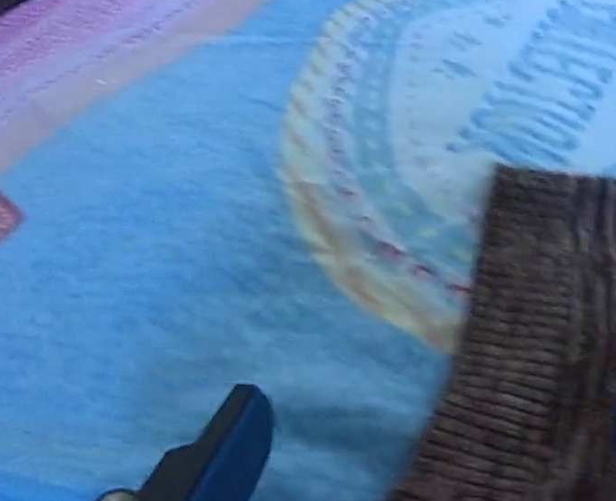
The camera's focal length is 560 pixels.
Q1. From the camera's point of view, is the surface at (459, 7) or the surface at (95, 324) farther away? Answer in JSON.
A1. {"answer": "surface at (459, 7)"}

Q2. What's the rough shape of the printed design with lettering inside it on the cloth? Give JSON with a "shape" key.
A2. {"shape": "rounded"}

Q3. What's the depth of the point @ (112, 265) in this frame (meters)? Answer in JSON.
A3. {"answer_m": 0.178}

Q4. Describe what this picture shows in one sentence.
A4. A brown ribbed knit item lies on a blue printed cloth, with a black and blue gripper finger poking in at the bottom edge.

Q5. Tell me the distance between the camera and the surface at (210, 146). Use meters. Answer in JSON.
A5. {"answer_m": 0.217}

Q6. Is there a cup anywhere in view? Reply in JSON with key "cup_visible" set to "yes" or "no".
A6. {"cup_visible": "no"}

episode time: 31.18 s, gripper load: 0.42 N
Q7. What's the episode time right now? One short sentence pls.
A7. The episode time is 31.18 s.

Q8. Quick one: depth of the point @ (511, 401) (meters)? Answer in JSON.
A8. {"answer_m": 0.127}

